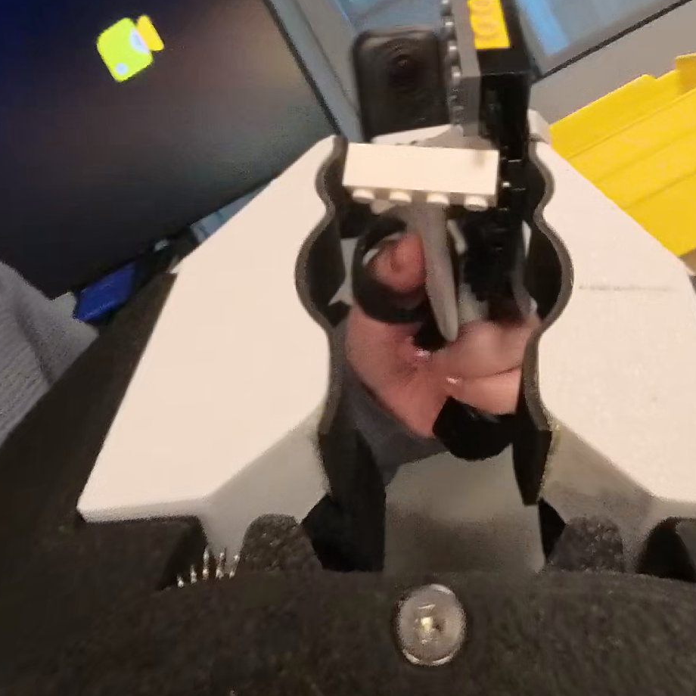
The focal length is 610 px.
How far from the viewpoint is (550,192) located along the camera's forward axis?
10.6 centimetres

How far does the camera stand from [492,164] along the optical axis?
11.6 cm

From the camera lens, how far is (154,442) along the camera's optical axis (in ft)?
0.26

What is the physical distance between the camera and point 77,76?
1.66m

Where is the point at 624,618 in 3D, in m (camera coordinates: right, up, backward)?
(0.023, -0.022, -0.054)

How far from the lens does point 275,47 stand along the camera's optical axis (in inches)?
59.22

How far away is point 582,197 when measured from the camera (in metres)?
0.10

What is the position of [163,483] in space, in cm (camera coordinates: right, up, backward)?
(-1.9, -1.3, -7.4)

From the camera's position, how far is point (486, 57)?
0.339 feet

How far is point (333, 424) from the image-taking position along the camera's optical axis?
0.08 metres

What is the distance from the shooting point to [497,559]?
26.7 centimetres
